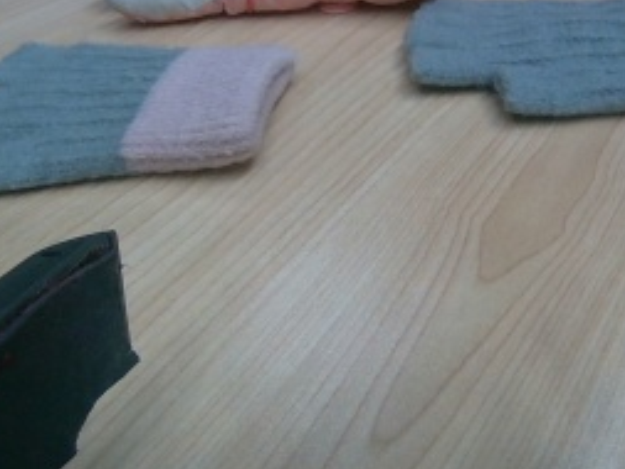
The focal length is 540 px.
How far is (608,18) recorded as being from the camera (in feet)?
0.787

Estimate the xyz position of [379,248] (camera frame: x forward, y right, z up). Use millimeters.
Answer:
(169, 21, -4)

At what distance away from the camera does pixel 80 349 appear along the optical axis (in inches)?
3.15

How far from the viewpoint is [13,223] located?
193 millimetres

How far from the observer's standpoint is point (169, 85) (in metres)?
0.224

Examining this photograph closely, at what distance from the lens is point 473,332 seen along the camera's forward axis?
0.472ft

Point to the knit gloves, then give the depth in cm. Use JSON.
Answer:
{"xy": [104, 109], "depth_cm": 22.3}

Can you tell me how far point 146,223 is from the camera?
0.612ft

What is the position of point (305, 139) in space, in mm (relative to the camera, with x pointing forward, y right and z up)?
(215, -3, 38)

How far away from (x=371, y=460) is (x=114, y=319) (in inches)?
2.65

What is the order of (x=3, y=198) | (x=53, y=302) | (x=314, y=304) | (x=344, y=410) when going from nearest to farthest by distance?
(x=53, y=302)
(x=344, y=410)
(x=314, y=304)
(x=3, y=198)

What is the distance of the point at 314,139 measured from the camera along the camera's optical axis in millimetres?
214

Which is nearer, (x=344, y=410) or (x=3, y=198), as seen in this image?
(x=344, y=410)

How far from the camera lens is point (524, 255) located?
0.161 m

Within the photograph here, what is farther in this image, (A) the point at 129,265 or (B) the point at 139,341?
(A) the point at 129,265

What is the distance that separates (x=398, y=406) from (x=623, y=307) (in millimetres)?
71

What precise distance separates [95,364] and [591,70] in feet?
0.721
